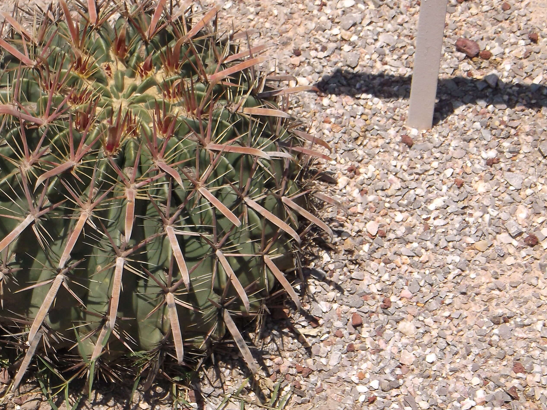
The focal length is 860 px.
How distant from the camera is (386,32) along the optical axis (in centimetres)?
385

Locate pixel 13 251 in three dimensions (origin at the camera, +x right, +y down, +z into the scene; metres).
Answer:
(-0.77, 0.14, 2.48)

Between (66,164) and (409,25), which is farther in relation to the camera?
(409,25)

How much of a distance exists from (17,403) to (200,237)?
0.96 metres

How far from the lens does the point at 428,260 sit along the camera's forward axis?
3332mm

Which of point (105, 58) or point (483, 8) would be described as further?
point (483, 8)

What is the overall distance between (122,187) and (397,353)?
49.7 inches

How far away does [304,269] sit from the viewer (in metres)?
3.29

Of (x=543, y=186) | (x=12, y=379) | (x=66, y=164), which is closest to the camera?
(x=66, y=164)

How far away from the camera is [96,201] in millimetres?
2370

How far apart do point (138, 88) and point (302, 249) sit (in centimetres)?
86

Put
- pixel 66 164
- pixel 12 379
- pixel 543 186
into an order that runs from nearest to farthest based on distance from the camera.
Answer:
pixel 66 164
pixel 12 379
pixel 543 186

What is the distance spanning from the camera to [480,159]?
3.58m

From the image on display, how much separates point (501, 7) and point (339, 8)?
2.38 ft

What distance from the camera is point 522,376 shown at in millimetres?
3115

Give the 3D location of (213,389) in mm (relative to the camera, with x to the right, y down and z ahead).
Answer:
(-213, 646, 3006)

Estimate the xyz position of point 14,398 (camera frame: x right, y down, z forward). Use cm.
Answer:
(-90, 68, 293)

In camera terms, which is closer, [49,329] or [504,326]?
[49,329]

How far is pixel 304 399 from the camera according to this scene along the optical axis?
302 cm

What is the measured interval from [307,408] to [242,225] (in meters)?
0.77

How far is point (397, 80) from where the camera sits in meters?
3.76

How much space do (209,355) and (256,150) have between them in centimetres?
81

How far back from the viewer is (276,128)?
298 cm
